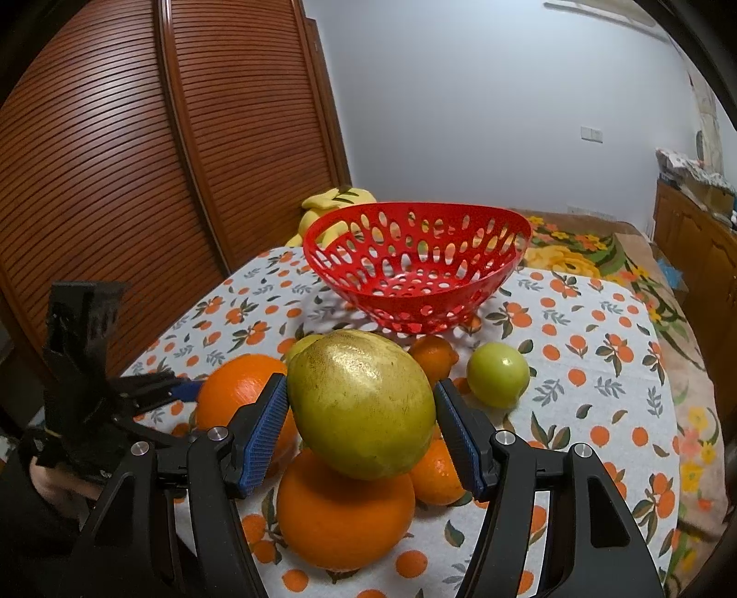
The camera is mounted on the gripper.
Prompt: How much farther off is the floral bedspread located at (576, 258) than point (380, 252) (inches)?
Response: Just about 17.0 inches.

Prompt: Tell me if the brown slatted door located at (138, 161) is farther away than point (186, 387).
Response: yes

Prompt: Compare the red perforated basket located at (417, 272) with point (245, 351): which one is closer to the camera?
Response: Pretty sure it's point (245, 351).

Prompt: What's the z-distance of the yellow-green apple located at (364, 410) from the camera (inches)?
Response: 3.7 inches.

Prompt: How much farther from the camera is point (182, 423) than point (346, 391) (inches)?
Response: Looks like 5.9 inches.

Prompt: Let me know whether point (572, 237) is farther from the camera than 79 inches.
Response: no

